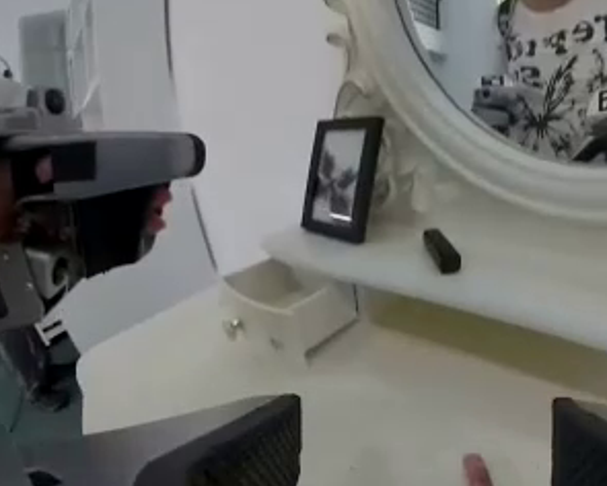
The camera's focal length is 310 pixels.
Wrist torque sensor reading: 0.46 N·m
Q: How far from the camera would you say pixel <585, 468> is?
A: That's 4.4 cm.
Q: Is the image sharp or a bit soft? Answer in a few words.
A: A bit soft and blurry
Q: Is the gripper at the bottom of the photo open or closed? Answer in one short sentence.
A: The gripper is open.
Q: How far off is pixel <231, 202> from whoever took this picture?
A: I'd say 98.4 cm.
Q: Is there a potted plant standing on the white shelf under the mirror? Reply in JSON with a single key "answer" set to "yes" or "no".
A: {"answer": "no"}
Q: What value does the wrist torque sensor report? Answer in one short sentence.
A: The wrist torque sensor reports 0.46 N·m.
